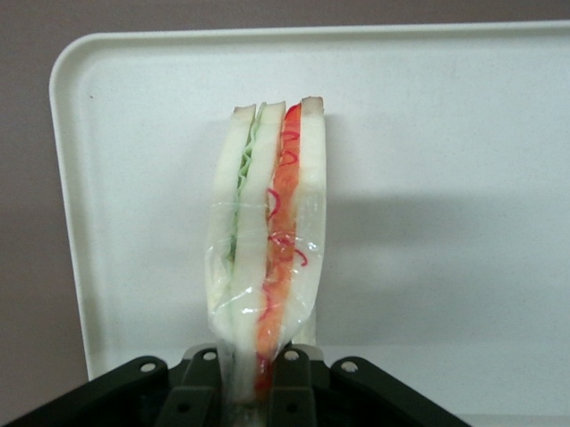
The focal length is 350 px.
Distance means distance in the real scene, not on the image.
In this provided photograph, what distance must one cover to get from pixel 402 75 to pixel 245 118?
0.330 ft

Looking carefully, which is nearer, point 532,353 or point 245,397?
point 245,397

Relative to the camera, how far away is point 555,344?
0.739ft

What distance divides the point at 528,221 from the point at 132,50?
0.855ft

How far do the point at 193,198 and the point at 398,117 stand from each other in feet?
0.440

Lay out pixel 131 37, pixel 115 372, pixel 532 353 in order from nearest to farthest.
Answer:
1. pixel 115 372
2. pixel 131 37
3. pixel 532 353

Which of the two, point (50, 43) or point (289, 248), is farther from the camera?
point (50, 43)

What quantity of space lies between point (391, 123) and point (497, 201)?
81 millimetres

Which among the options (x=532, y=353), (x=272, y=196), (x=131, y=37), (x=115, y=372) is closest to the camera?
(x=115, y=372)

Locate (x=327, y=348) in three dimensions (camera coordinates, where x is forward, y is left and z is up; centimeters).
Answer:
(23.2, -2.9, -9.1)

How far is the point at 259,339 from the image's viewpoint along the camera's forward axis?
115 millimetres

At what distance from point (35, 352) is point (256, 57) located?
0.254 metres

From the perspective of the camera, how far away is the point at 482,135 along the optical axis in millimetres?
204

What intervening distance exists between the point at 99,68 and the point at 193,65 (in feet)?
0.186

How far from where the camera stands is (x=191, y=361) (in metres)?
0.114

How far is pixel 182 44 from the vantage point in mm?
204

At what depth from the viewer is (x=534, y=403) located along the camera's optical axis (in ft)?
0.766

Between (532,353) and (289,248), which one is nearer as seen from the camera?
(289,248)

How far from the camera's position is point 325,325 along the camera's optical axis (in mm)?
229

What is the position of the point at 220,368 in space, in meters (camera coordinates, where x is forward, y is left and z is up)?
(0.117, 0.022, -0.053)

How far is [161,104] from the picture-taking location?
8.25 inches

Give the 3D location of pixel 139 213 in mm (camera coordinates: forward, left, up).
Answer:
(222, 93, 0)

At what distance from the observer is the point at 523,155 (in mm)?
205
